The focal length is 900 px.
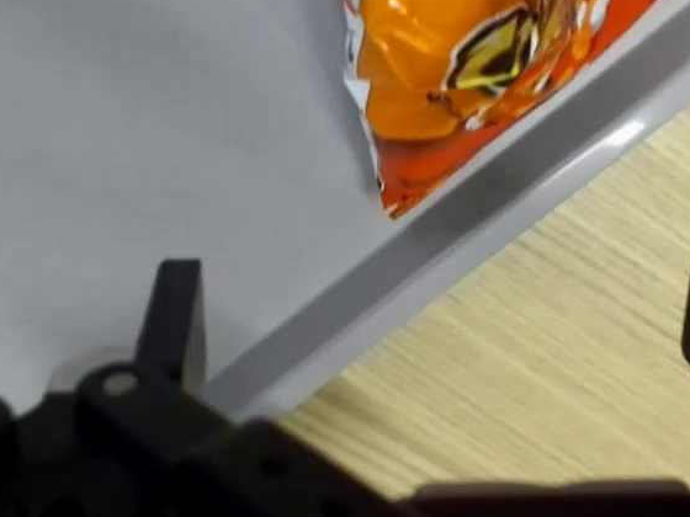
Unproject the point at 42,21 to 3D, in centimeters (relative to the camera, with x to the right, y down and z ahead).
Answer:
(-8.9, -6.9, 25.3)

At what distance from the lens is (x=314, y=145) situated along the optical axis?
0.935ft

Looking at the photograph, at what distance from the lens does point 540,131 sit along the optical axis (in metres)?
0.29

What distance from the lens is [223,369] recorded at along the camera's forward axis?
0.31m

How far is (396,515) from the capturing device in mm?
84

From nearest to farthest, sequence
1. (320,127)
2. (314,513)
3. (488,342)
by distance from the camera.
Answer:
(314,513) < (320,127) < (488,342)

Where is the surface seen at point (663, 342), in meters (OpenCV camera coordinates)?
(0.117, 0.031, 0.347)

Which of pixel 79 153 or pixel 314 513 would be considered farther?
pixel 79 153

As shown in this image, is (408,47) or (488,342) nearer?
(408,47)

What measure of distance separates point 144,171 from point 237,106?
0.118ft

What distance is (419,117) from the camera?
24.1 cm

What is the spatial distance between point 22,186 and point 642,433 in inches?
9.81

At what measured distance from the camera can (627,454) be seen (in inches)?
14.43

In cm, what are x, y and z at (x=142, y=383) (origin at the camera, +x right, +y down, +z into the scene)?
(-2.5, 1.5, 11.2)

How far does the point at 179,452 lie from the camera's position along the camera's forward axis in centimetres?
9.7

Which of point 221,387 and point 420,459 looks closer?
point 221,387

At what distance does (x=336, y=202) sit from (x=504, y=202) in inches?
2.10

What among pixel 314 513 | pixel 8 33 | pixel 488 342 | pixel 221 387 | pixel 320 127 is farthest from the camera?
pixel 488 342

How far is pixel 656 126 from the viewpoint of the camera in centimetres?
28.6

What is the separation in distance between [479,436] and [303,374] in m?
0.09

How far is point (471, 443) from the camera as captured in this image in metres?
0.35

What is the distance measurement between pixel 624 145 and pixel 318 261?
10.4 centimetres

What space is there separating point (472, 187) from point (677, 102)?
67 mm
